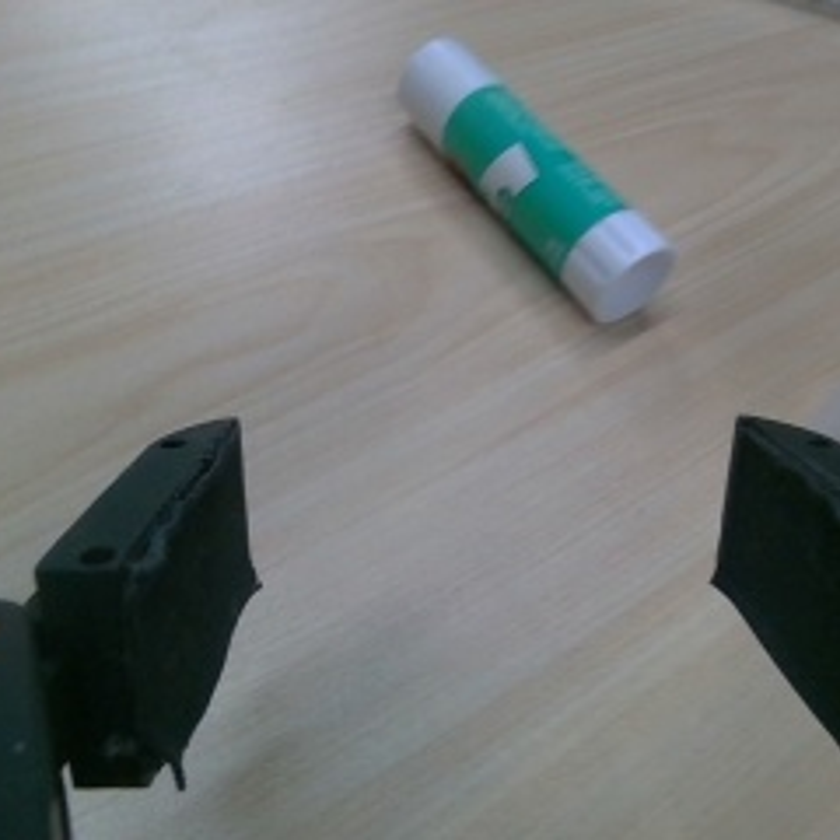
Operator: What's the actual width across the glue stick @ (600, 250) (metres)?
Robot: 0.024 metres.
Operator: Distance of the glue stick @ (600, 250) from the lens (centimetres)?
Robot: 18.4 centimetres.
